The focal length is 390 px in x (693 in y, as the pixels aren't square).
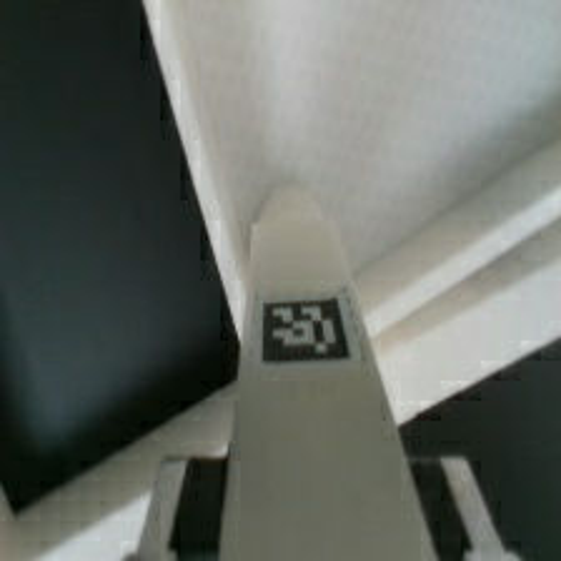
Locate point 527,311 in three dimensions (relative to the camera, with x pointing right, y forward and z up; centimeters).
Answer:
(10.2, 16.7, -0.8)

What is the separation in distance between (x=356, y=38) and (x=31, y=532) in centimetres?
20.3

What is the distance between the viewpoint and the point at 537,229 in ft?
0.545

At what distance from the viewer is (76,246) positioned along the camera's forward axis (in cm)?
17.9

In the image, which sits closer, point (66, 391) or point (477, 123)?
point (477, 123)

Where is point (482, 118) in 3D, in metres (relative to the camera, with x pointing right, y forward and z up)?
(0.086, 0.172, 0.038)

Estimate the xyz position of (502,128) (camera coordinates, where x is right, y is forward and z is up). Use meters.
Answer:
(0.095, 0.173, 0.036)

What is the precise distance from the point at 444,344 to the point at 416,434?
1.84 inches

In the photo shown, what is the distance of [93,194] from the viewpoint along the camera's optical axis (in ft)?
0.571

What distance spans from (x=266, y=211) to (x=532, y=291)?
0.369ft

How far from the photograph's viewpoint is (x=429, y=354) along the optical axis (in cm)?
17.0

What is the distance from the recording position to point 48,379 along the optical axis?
0.192m

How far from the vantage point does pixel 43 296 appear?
183mm

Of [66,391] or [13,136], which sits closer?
[13,136]

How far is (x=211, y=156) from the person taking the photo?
0.154 metres

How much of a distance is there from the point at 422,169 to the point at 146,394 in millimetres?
143

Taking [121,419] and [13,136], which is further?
[121,419]

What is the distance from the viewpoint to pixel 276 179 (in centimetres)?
17.5

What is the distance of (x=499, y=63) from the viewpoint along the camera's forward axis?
0.168m

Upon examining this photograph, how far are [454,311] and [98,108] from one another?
0.158 meters
